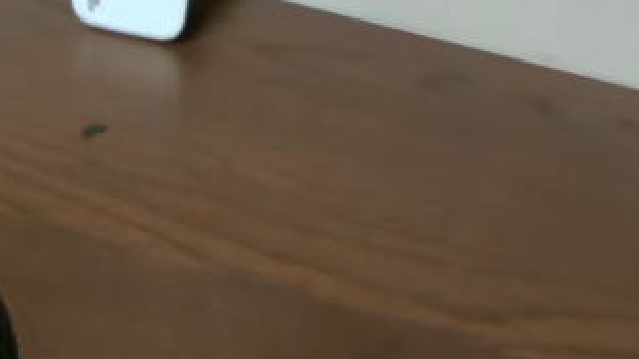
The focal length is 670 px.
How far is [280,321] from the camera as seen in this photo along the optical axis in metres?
0.32

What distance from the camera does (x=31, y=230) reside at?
0.33 metres

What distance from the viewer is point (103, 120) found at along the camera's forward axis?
0.42 metres

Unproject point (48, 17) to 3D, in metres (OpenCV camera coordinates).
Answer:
(-0.208, -0.125, 0.506)

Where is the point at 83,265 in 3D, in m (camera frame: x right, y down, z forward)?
(-0.110, 0.040, 0.321)

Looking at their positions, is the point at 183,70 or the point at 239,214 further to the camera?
the point at 183,70

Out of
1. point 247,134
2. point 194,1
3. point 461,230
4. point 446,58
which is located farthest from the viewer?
point 446,58

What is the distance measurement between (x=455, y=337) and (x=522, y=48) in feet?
1.13

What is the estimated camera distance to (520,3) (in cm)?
56.2

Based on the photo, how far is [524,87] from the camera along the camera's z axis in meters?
0.55

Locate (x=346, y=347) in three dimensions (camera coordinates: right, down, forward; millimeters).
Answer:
(12, 75, 311)

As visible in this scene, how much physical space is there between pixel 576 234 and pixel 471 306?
10.5cm

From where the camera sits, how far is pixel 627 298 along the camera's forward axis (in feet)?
1.21

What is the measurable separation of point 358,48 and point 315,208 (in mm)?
218

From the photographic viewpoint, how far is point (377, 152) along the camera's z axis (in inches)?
17.29

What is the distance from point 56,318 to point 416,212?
20.2 centimetres

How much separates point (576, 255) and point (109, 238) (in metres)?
0.26

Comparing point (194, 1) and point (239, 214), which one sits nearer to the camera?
point (239, 214)

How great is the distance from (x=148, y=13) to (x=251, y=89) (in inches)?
3.87

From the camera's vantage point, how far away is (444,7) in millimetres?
579

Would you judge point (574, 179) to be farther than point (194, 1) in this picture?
No

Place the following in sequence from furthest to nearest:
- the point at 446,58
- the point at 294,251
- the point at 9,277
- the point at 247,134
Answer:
the point at 446,58 > the point at 247,134 > the point at 294,251 > the point at 9,277

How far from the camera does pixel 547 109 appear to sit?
531mm
